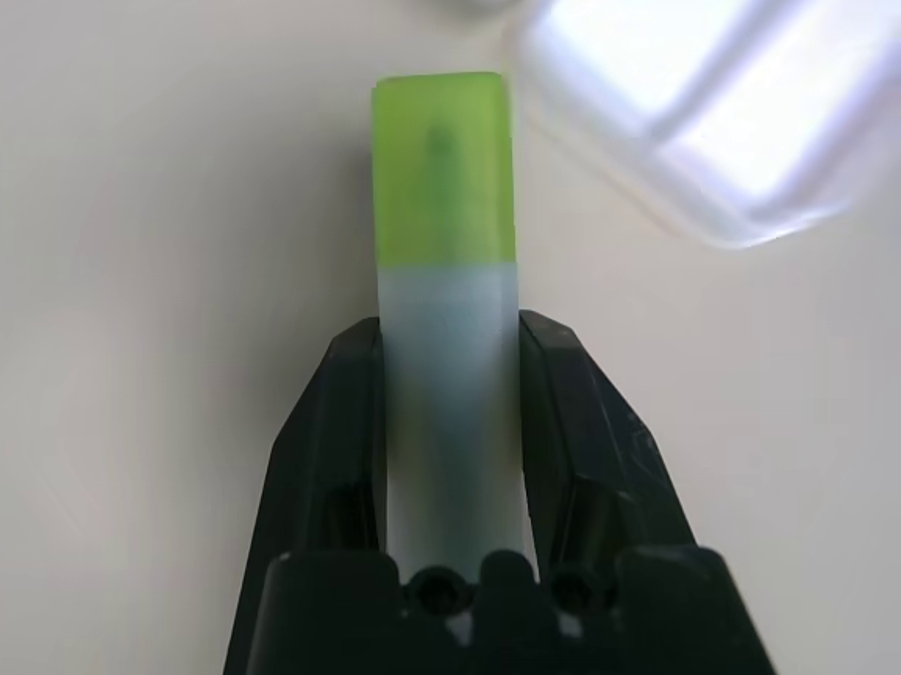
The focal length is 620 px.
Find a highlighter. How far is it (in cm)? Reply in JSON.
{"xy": [444, 172], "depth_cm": 10.8}
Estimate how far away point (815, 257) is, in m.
0.162
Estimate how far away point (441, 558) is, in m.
0.111
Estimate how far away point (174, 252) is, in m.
0.161
